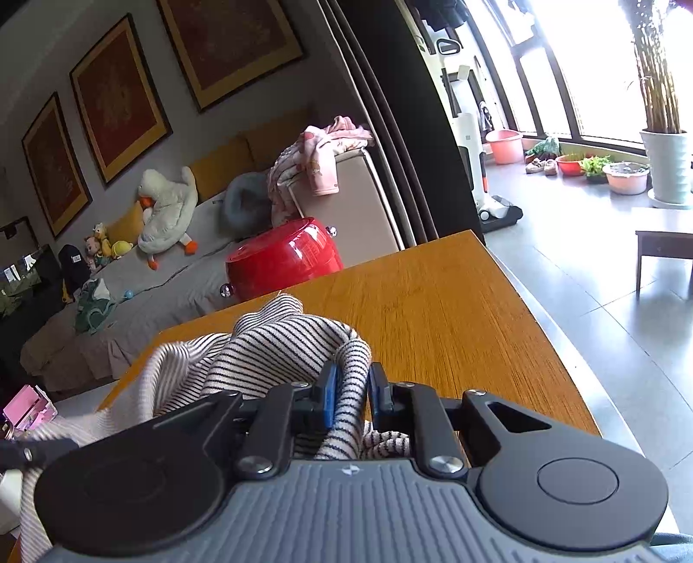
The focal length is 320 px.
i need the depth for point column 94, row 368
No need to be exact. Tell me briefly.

Somewhere near 1.3 m.

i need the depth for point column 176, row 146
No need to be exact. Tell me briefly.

Somewhere near 1.6 m.

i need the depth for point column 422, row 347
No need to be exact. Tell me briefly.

Somewhere near 0.2 m.

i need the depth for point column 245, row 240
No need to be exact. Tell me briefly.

Somewhere near 1.5 m.

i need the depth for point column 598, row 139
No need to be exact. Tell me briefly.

Somewhere near 1.8 m.

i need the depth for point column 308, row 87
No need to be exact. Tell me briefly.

Somewhere near 1.4 m.

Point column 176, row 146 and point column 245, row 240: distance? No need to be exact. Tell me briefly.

Looks like 0.8 m.

